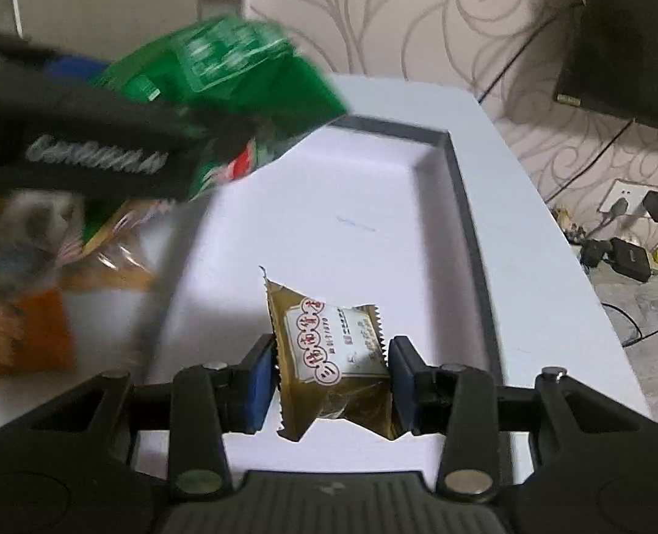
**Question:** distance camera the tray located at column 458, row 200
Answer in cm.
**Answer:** 31.4 cm

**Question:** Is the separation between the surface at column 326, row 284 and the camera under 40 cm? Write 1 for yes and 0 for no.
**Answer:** 1

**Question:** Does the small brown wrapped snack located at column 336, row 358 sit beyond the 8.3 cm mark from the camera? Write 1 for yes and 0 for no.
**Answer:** 1

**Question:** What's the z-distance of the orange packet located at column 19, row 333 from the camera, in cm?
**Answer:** 21.1 cm

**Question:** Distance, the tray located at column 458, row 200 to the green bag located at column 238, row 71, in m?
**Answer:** 0.208 m

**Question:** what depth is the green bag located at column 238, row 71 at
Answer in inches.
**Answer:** 5.8 in

